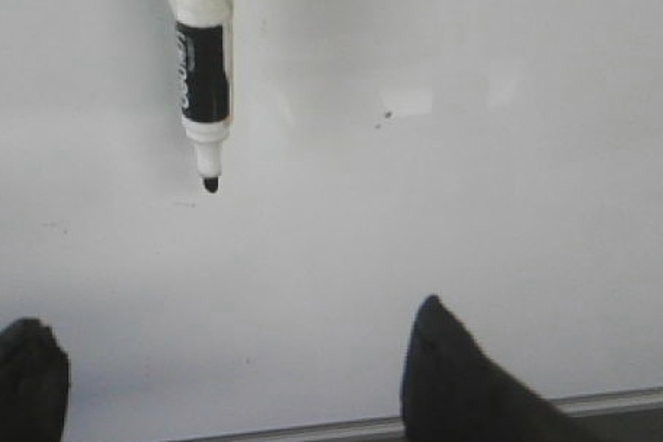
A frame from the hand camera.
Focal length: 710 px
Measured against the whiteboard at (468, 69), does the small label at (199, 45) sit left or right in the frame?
left

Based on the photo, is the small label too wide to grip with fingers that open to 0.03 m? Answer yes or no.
no

